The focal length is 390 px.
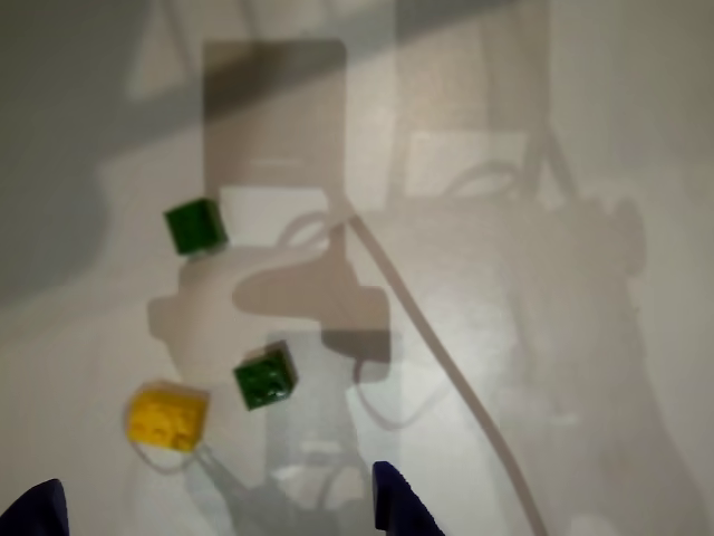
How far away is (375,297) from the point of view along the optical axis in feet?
0.466

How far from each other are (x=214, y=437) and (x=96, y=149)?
12.1 centimetres

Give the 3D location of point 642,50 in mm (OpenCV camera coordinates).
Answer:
(96, -74, 128)

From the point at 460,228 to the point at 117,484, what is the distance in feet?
0.569

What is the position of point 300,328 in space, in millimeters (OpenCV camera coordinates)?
(-21, 21, 146)

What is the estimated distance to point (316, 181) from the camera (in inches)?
5.54

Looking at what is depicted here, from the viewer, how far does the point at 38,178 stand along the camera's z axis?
15.3cm

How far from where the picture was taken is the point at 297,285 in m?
0.145

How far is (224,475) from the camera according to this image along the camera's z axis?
0.155 m

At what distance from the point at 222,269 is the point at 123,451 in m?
0.088

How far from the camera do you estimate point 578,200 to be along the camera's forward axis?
13.2 centimetres

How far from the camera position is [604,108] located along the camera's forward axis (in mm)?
130

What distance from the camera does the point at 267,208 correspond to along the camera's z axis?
14.4 cm

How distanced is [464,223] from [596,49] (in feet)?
0.234

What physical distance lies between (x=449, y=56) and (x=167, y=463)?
0.189 meters

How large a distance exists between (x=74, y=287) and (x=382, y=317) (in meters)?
0.123

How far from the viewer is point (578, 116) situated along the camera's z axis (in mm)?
130

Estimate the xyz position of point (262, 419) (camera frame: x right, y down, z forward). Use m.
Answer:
(-0.036, 0.057, 0.152)
